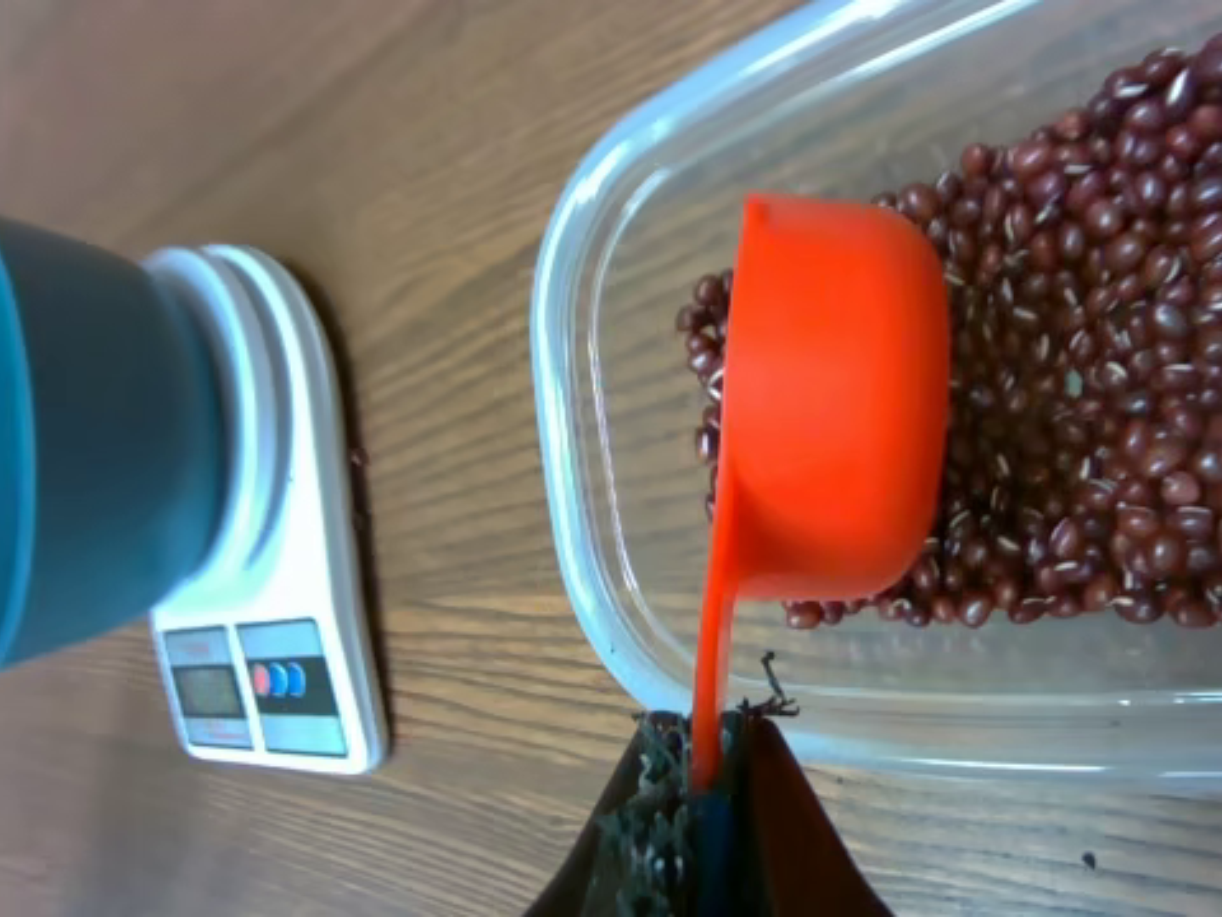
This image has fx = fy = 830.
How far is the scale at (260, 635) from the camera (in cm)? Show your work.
Real span ≈ 21.2 cm
Edges: (208, 248), (281, 765)
Apparent span = √((281 − 208)² + (765 − 248)²) = 522 px
Distance = focal length × real span / apparent span = 830 × 21.2 / 522 = 33.7 cm
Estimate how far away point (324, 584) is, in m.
0.306
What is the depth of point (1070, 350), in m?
0.154
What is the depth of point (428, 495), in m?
0.303
